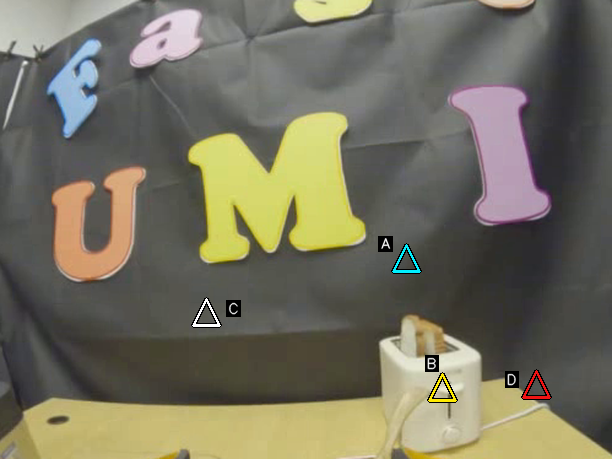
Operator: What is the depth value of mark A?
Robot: From the lens, mark A is about 727 mm away.
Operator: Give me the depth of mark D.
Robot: The camera is separated from mark D by 658 mm.
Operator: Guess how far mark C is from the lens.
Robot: Seen from the camera, mark C lies at a depth of 817 mm.
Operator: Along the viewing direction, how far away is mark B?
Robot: Mark B is at a depth of 480 mm.
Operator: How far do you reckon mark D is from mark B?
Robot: A straight line from mark D to mark B would be 349 mm long.
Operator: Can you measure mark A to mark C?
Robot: The distance from mark A to mark C is 427 mm.
